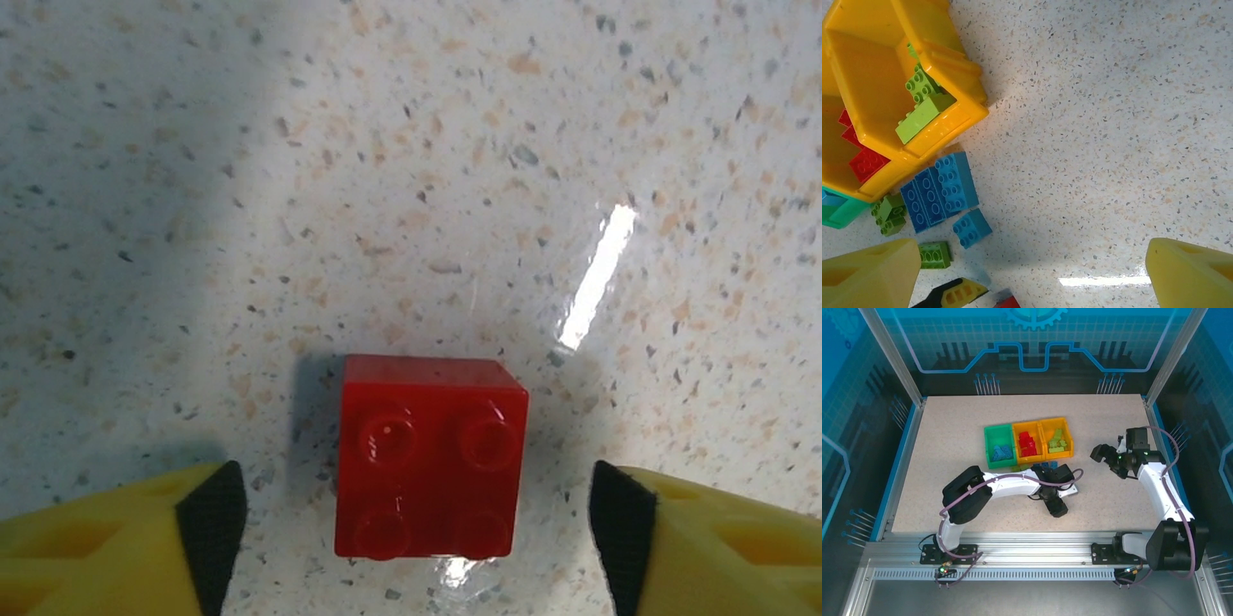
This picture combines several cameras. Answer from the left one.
Getting the TCP in line with the red lego at x=430, y=475 takes 0.002 metres to the right and 0.009 metres up.
